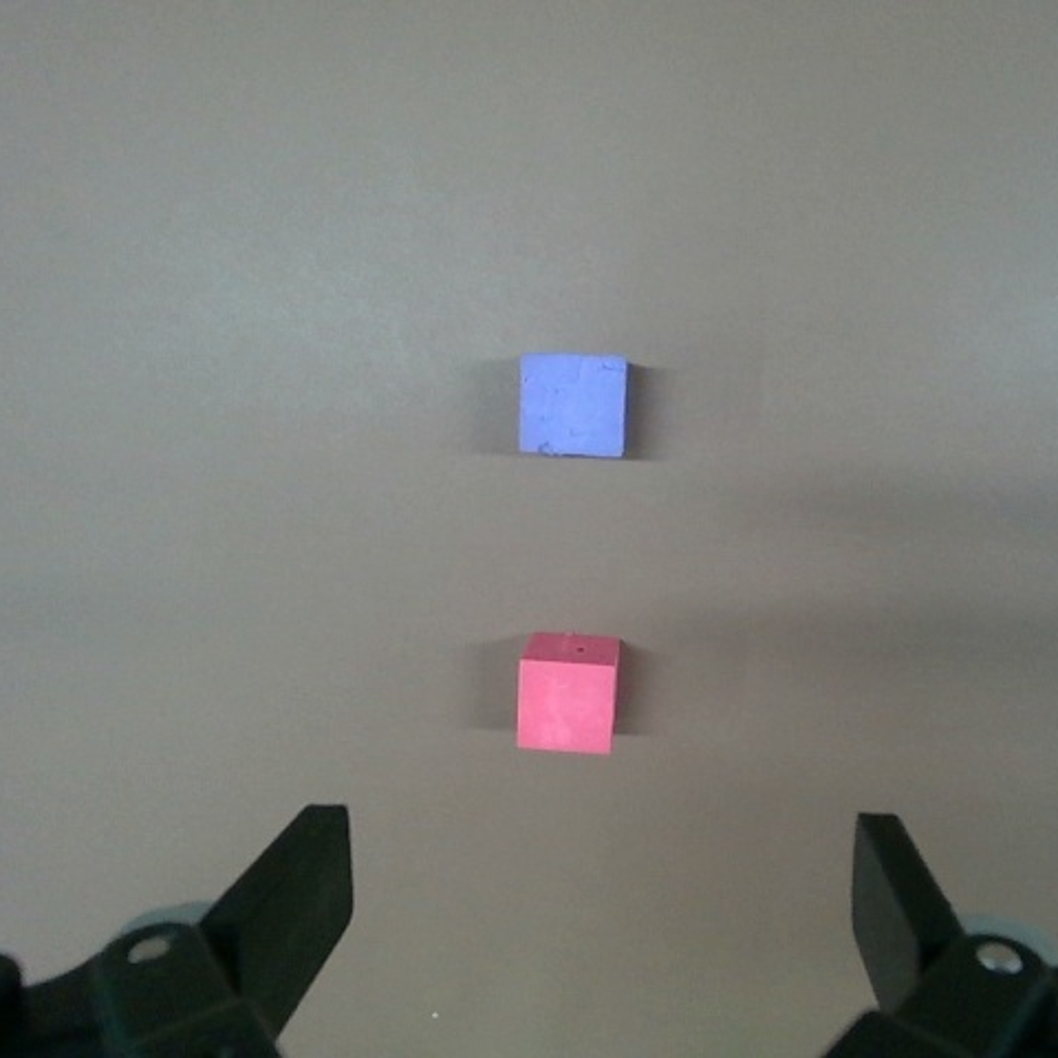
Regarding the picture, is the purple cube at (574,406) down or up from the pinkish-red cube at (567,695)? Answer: up
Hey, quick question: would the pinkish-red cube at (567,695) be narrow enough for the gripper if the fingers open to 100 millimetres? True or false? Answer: True.
